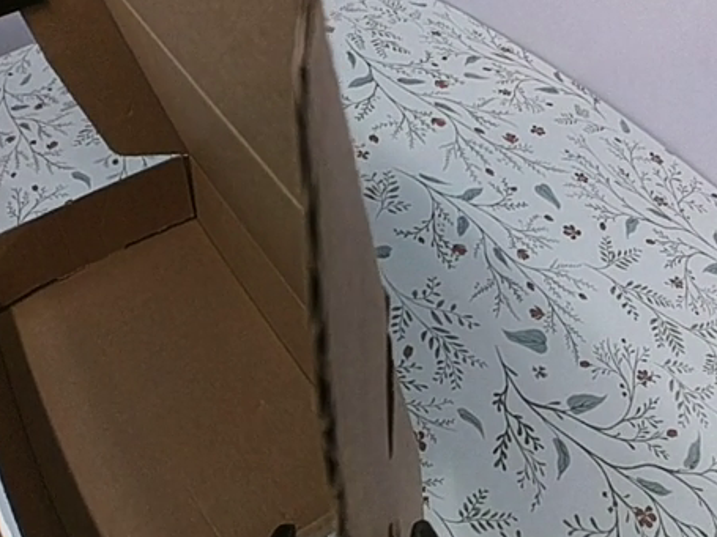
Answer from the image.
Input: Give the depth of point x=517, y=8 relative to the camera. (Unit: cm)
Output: 62.4
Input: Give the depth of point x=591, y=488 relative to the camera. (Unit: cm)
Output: 30.0
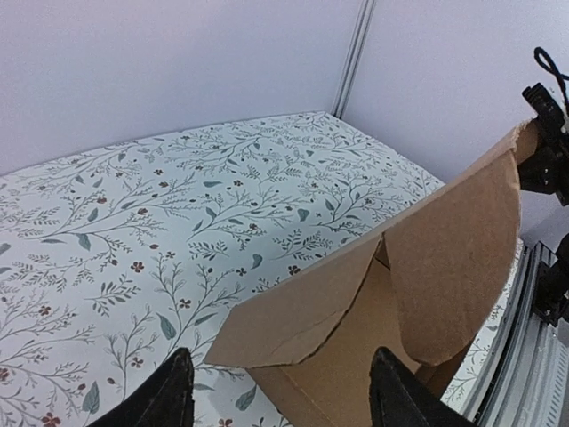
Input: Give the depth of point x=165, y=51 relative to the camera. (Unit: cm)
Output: 50.4
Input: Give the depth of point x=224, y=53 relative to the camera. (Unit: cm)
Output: 59.4
